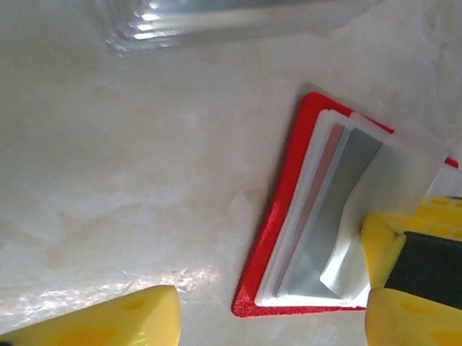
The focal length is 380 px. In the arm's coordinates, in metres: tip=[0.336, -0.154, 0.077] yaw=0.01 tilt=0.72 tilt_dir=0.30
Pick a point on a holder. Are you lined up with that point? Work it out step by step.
Holder: pixel (271, 231)
Spot straight below the gripper: (162, 224)
Offset right in the image ≈ 0.048 m
Offset up in the image ≈ -0.014 m
Image right, in the arm's axes = (cos(yaw), sin(yaw)) = (cos(0.01), sin(0.01)) = (1.000, 0.010)
Image up, in the arm's axes = (-sin(yaw), cos(yaw)) = (-0.010, 1.000)
Move = offset right × image right + offset up × image up = 0.048 × (1.000, 0.010) + (-0.014) × (-0.010, 1.000) = (0.048, -0.014) m
Goal = tip + move = (0.336, -0.154) + (0.048, -0.014) = (0.384, -0.168) m
Length of the move = √(0.048² + (-0.014)²) = 0.050 m
Lined up (within 0.02 m)? 0.050 ≥ 0.02, so no
